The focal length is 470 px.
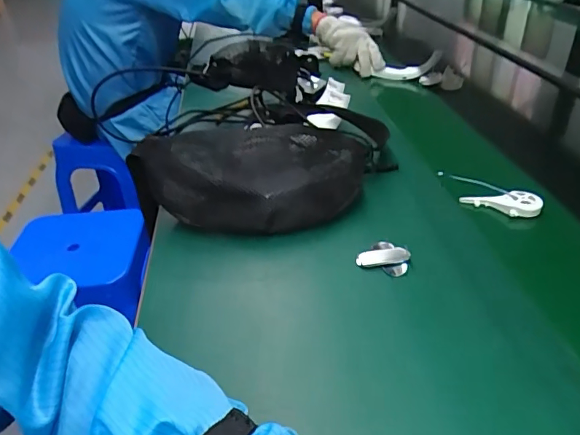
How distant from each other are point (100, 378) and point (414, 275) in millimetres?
327

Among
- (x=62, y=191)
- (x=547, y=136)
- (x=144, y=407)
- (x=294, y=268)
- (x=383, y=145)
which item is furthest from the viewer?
(x=547, y=136)

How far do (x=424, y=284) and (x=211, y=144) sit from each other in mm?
324

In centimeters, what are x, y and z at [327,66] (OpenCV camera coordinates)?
(9.1, -36.5, 114.0)

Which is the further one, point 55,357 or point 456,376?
point 456,376

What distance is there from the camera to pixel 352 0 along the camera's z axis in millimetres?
2098

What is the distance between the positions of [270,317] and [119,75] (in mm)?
1129

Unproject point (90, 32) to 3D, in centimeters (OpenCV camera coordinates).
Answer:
(-53.8, -49.7, 127.2)

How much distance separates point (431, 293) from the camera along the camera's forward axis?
487 mm

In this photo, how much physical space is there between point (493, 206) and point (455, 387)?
0.289m

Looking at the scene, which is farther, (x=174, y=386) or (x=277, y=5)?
(x=277, y=5)

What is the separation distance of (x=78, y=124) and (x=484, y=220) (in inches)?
52.30

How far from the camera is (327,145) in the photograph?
0.674 metres

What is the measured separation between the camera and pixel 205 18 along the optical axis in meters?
1.158

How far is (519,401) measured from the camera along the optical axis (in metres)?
0.394

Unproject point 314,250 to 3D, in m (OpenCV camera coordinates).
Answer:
(0.029, 0.039, 0.557)

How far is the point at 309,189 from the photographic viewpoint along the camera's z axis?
1.900 ft

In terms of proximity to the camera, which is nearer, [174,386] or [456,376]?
[174,386]

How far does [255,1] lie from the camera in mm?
1105

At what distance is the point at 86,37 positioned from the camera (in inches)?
50.39

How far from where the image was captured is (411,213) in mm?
601

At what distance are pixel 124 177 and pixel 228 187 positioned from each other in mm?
1072

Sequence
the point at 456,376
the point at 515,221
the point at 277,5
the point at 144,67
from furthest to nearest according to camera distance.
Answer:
1. the point at 144,67
2. the point at 277,5
3. the point at 515,221
4. the point at 456,376
